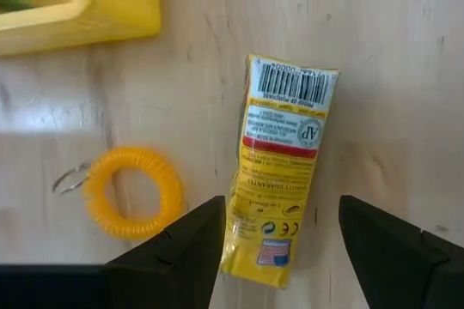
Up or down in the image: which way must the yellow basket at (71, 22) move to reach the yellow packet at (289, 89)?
Down.
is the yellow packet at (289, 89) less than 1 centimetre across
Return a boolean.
False
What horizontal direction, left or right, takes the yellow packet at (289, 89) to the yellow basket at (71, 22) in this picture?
Left.
